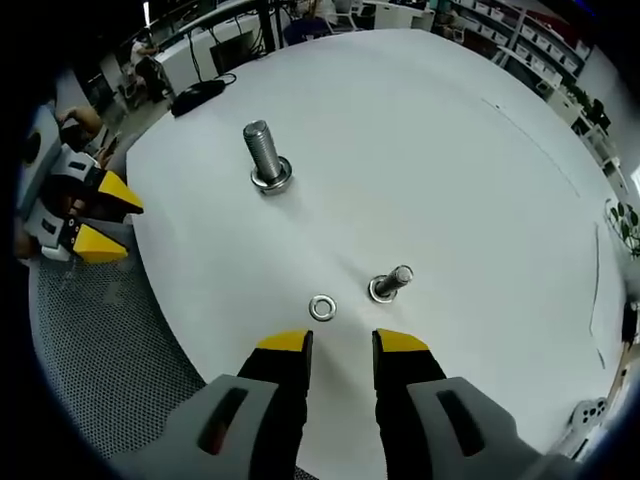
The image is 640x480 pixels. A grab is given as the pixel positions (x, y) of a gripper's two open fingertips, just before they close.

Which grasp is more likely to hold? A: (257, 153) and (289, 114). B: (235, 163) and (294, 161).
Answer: B

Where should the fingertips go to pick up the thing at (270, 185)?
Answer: [[247, 182], [282, 134]]

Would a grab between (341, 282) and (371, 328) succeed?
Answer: No

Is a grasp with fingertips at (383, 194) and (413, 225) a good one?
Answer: No

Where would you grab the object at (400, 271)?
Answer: [[375, 262], [403, 306]]

